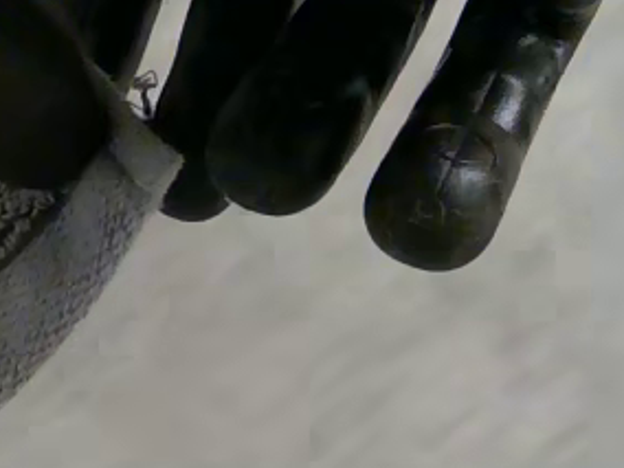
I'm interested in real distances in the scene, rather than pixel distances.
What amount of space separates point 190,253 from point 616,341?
27.2 cm

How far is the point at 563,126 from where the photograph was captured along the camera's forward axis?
22.88 inches

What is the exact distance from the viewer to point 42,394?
0.497 meters

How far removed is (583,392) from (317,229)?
194 millimetres

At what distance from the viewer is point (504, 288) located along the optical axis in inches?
22.27

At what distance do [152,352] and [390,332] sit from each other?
0.147m

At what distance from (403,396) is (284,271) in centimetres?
10.6

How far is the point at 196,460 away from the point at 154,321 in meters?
0.087

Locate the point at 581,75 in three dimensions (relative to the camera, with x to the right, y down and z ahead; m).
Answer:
(0.166, -0.099, 0.586)

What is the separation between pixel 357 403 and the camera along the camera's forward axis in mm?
538

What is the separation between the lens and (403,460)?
1.771ft

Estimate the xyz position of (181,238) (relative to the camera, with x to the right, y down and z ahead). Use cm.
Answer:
(-8.1, 0.3, 52.8)

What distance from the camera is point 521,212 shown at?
1.872ft

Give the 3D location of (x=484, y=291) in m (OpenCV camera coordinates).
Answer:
(0.105, 0.036, 0.564)

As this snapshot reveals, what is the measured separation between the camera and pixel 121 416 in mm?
506

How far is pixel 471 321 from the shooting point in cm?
56.0

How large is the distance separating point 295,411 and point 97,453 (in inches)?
4.82

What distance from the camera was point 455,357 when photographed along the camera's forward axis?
21.84 inches
